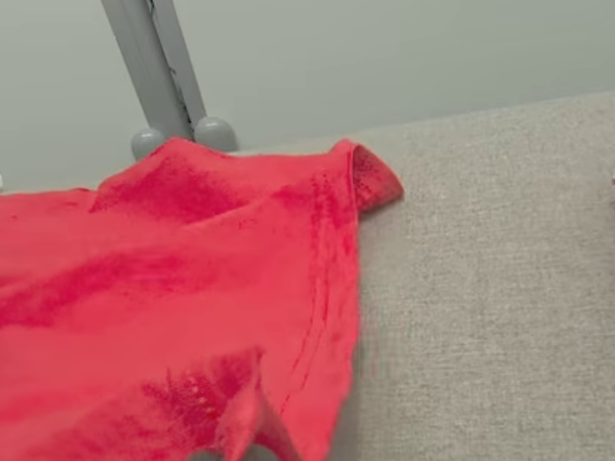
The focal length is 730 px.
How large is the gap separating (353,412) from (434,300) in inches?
2.31

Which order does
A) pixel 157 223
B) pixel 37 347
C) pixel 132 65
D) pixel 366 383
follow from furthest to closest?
pixel 132 65
pixel 157 223
pixel 37 347
pixel 366 383

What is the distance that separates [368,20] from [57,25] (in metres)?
0.288

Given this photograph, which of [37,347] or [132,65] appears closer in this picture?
[37,347]

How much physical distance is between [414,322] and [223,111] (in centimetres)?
53.7

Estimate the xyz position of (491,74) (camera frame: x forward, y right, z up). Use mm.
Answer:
(709, 156, 130)

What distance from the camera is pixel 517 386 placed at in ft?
0.742

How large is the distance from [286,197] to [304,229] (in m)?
0.018

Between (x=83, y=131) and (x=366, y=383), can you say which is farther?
(x=83, y=131)

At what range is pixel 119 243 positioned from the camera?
0.300m

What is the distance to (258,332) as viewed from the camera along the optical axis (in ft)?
0.812

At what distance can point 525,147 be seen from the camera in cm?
35.8

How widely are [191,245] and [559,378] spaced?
0.469ft

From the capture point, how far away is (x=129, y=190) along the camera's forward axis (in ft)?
1.161

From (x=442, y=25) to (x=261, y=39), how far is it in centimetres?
15.6

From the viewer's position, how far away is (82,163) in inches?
31.78

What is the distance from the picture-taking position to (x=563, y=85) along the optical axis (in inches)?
27.80

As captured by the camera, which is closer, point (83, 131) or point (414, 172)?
point (414, 172)

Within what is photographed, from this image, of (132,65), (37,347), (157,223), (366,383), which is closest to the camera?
(366,383)

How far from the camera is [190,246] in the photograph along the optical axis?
0.291 m

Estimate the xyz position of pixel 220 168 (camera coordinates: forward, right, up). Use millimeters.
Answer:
(335, -39, 27)

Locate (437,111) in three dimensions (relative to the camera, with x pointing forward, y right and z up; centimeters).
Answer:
(73.4, 11.6, 10.4)

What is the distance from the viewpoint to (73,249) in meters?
0.321
